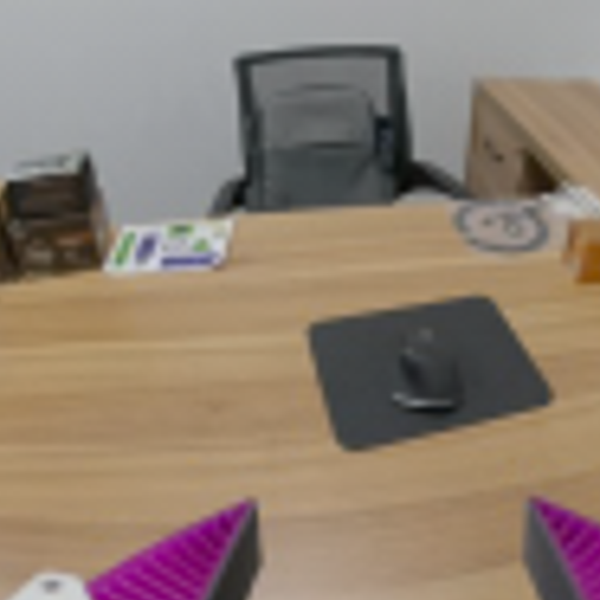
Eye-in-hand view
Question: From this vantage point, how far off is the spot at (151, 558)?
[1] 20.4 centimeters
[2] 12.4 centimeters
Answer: 2

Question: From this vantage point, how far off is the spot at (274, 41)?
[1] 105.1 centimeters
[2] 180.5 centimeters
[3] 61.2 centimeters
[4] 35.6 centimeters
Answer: 2

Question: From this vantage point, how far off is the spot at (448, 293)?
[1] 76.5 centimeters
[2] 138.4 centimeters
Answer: 1

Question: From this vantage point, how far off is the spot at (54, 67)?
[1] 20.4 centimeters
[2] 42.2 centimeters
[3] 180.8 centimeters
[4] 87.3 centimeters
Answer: 3

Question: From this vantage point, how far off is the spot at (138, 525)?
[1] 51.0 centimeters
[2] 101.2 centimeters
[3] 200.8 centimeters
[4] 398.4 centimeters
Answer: 1

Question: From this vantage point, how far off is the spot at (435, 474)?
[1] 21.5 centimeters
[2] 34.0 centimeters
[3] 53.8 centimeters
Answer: 3

